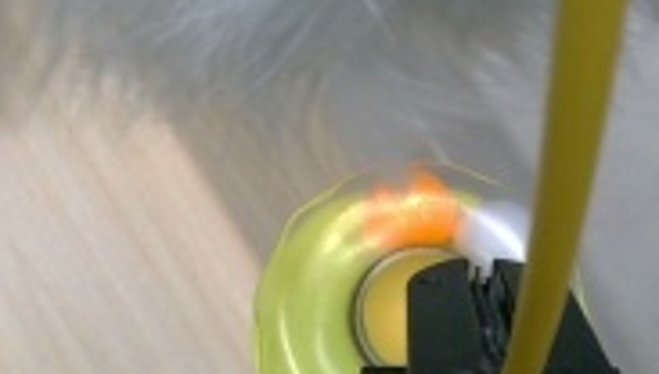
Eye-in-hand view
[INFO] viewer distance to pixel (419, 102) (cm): 49
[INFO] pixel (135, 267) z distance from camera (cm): 48
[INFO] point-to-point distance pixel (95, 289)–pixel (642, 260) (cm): 33
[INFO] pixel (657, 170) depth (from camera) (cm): 47
